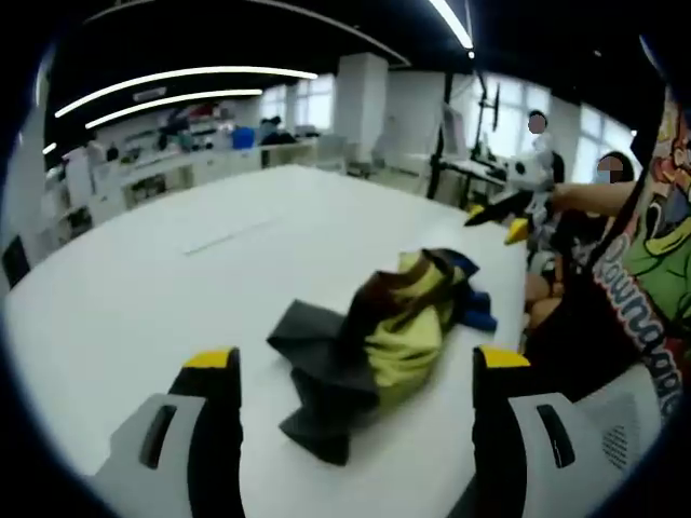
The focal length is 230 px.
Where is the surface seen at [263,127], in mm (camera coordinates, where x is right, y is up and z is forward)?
(-1554, 2141, 3273)

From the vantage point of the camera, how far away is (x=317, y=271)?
37.7 cm

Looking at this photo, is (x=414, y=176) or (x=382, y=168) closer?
(x=382, y=168)

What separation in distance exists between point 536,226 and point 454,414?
0.918 ft

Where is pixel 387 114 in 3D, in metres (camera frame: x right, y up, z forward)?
(0.709, 3.078, 4.408)

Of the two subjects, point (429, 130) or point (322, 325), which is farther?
point (429, 130)

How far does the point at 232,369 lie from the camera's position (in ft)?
0.27

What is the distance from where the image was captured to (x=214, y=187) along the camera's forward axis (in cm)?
81.1

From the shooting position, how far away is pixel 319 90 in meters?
4.36

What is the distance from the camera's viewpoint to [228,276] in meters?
0.34

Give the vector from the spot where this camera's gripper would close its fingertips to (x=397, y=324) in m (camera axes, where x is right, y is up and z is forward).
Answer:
(0.046, -0.021, 0.096)

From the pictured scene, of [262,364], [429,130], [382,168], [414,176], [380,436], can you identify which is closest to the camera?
[380,436]

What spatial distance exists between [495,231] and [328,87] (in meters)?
5.26

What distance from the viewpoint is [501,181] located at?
0.67 metres

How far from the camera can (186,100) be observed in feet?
12.19

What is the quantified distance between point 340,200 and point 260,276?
16.40 inches

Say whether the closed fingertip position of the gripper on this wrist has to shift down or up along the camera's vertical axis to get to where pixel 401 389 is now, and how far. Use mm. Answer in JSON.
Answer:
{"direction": "down", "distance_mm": 82}

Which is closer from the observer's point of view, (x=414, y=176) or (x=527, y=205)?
(x=527, y=205)

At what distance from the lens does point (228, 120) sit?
4.06 metres

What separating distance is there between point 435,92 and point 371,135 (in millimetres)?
1721

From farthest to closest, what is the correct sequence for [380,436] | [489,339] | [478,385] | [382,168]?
[382,168]
[489,339]
[380,436]
[478,385]

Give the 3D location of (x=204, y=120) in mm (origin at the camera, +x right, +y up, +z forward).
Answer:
(-3628, 3207, 3945)

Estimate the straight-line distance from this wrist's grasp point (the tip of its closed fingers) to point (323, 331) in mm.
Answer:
110

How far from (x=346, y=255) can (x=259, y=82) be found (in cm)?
667.5

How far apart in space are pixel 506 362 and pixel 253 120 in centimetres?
694.9

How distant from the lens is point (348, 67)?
3459 mm

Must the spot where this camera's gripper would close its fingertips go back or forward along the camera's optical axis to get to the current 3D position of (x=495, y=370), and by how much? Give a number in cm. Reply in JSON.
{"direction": "back", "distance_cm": 5.0}
